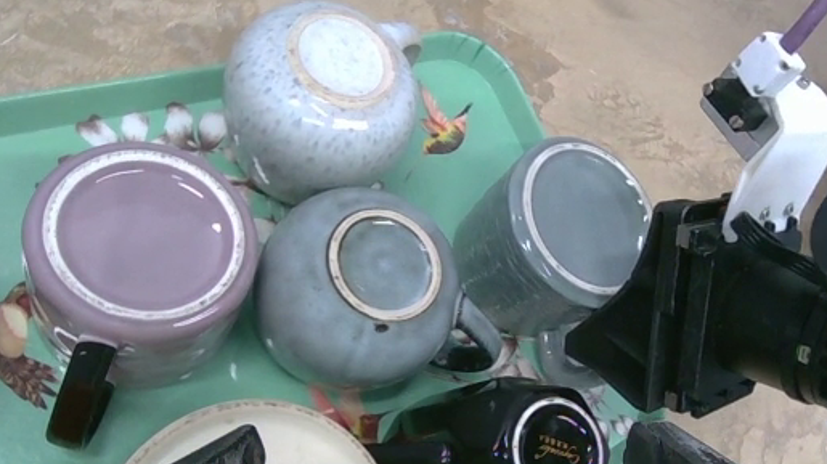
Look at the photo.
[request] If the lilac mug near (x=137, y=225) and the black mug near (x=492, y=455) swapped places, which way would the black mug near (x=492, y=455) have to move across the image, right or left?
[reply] Left
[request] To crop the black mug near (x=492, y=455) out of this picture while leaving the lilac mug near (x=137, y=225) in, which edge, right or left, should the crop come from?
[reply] Right
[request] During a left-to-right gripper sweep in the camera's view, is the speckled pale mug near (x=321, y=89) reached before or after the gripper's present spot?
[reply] Before
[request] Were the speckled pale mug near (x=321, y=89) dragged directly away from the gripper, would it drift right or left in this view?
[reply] Left
